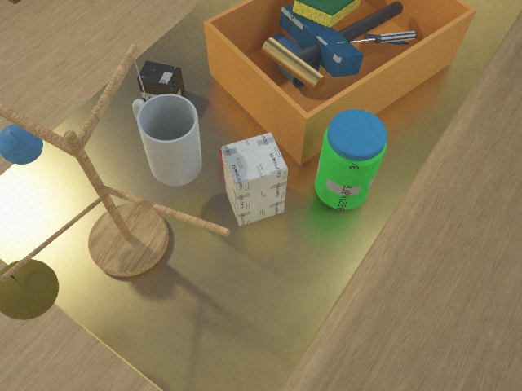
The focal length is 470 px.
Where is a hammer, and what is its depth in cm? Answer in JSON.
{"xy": [315, 52], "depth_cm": 74.1}
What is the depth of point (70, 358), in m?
1.401
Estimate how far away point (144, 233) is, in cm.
70.5
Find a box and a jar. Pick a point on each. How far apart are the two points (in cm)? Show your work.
Box: pixel (254, 177), depth ≈ 62.3 cm
Jar: pixel (350, 158), depth ≈ 62.2 cm
Difference in the image plane ≈ 12.8 cm
Depth difference = 62.3 − 62.2 = 0.1 cm
Total distance = √(difference in the image plane² + depth difference²) = √(12.8² + 0.1²) = 12.8 cm
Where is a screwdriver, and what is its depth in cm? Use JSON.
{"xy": [391, 37], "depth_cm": 81.3}
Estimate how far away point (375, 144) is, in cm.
62.2
